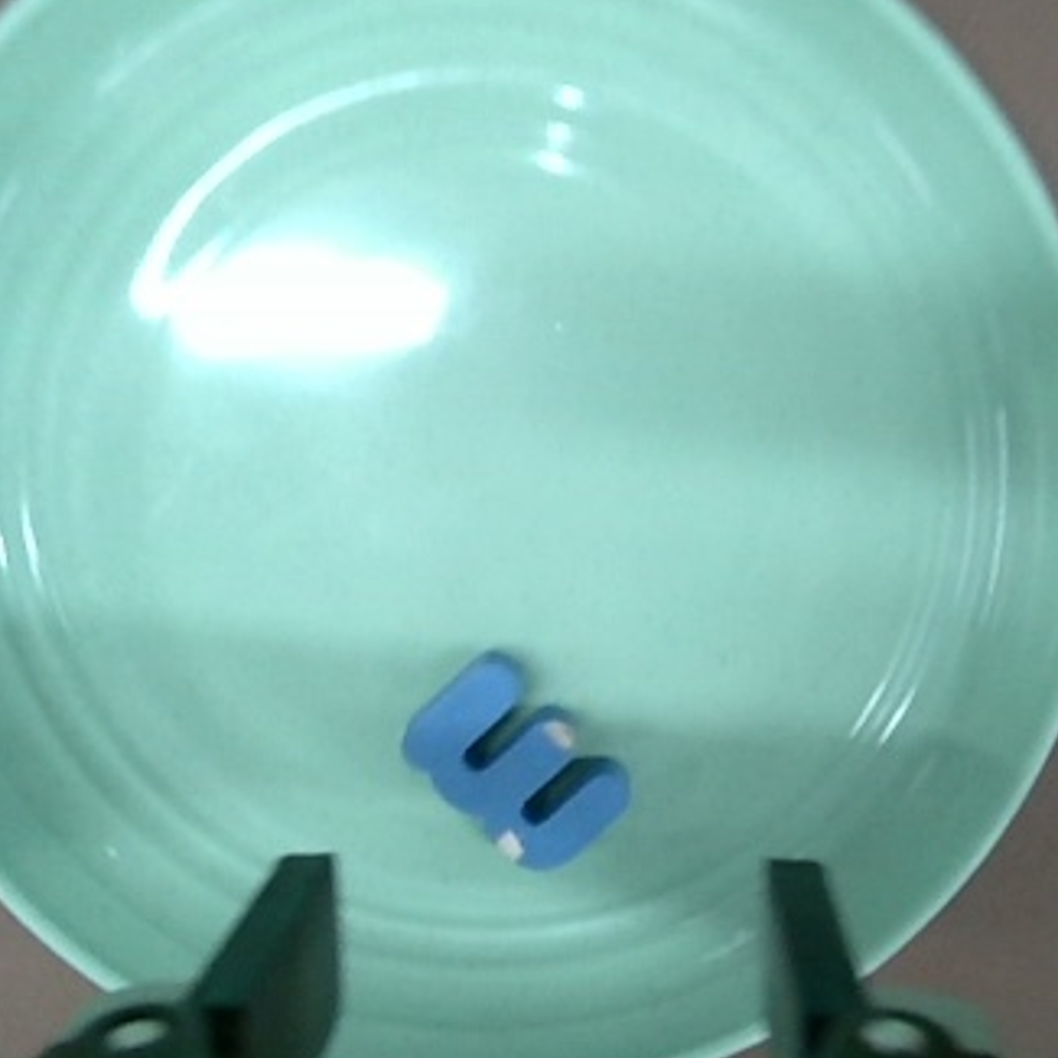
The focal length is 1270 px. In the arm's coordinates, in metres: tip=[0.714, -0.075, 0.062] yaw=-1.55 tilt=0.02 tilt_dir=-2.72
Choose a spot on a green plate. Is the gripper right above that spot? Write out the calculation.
Green plate: at (66, 183)
Spot straight below the gripper: (562, 821)
Gap right in the image ~ -0.078 m
Gap up in the image ~ 0.108 m
Image right, in the arm's axes = (cos(yaw), sin(yaw)) = (cos(-1.55), sin(-1.55)) = (0.021, -1.000)
Image up, in the arm's axes = (-sin(yaw), cos(yaw)) = (1.000, 0.021)
Move = gap right * image right + gap up * image up = -0.078 * (0.021, -1.000) + 0.108 * (1.000, 0.021) = (0.106, 0.080) m
Goal = tip + move = (0.714, -0.075) + (0.106, 0.080) = (0.820, 0.005) m
Length of the move = sqrt(0.106**2 + 0.080**2) = 0.133 m
Lined up (within 0.02 m)? 0.133 >= 0.02, so no
